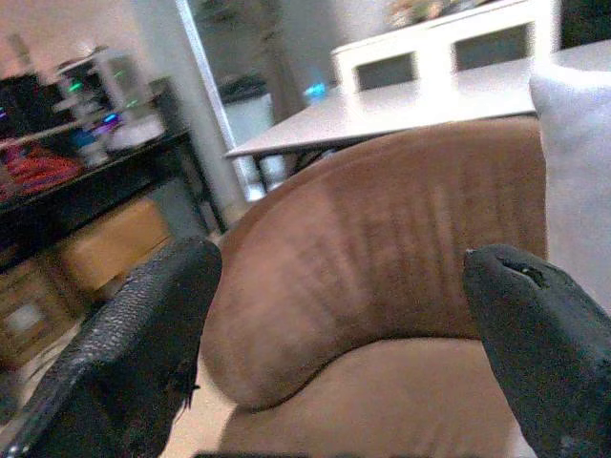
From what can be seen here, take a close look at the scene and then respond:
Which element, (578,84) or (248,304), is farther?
(248,304)

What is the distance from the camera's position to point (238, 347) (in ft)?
2.139

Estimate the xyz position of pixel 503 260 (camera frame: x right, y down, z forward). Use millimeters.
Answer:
(43, 7, 86)

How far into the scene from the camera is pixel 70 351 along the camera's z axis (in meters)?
0.060

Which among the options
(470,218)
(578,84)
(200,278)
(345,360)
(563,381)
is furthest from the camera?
(345,360)

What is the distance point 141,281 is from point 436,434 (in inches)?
23.41

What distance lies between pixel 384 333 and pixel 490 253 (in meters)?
0.722

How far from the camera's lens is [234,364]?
0.653m

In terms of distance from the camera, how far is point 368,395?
25.79 inches

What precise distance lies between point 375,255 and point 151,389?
2.227 ft

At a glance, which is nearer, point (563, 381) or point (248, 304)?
point (563, 381)

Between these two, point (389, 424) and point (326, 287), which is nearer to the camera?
point (389, 424)

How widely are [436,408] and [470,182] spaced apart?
1.211 ft

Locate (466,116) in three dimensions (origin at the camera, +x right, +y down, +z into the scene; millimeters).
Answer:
(318, -228, 789)

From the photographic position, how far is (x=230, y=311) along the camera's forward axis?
656mm

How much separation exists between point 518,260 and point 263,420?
2.272 ft

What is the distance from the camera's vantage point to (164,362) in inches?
2.73

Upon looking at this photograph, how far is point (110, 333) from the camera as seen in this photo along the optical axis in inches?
2.42

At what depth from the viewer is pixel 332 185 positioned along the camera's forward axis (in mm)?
755

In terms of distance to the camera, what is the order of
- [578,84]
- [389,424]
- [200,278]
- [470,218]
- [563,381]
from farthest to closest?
[470,218]
[389,424]
[578,84]
[200,278]
[563,381]

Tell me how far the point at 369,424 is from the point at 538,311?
0.602m

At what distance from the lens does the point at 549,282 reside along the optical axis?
0.238 feet

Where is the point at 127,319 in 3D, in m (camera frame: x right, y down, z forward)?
(-0.030, 0.015, 0.064)
